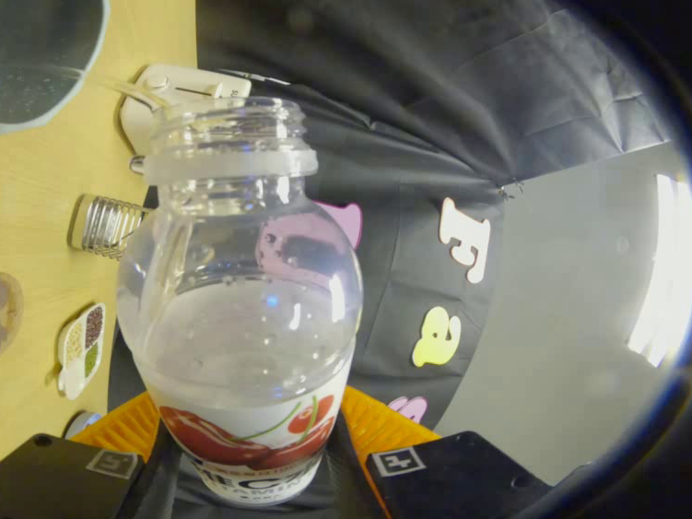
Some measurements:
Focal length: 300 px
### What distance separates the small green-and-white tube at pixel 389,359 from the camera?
No small green-and-white tube in view, so I can't say.

